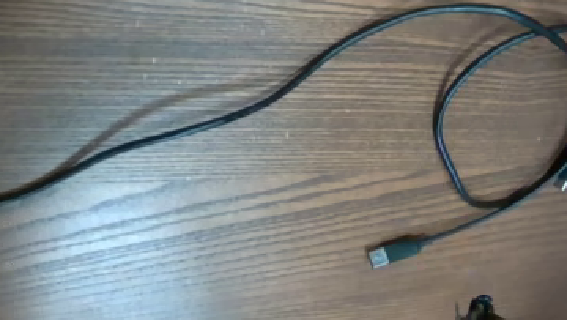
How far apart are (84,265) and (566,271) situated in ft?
1.34

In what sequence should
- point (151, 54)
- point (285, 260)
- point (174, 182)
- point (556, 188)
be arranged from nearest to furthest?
point (151, 54) < point (174, 182) < point (285, 260) < point (556, 188)

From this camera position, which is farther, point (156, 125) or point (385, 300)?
point (385, 300)

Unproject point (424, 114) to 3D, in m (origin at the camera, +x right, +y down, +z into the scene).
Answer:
(0.093, -0.031, 0.359)

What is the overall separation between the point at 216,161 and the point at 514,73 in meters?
0.21

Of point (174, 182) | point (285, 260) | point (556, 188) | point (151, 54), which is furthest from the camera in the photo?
point (556, 188)

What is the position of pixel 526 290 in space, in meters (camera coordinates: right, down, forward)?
(0.210, 0.114, 0.477)

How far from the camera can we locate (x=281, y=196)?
35.3cm

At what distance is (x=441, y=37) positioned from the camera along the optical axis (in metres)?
0.34

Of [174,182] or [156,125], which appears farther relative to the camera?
[174,182]

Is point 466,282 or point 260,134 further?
point 466,282

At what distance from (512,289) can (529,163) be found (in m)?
0.13

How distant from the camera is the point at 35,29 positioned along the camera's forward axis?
0.842 ft

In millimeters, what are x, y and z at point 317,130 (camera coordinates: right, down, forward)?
(21, -20, 338)

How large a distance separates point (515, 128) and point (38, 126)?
32.5 centimetres

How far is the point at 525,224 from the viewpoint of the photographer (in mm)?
438

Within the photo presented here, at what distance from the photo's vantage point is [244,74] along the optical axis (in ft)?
1.00

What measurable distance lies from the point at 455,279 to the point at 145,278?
0.26m

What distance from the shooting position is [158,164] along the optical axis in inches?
12.36

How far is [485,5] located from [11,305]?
1.194 ft

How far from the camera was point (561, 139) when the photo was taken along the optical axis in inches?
16.03

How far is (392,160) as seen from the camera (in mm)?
368

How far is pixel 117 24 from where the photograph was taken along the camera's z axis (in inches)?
10.61
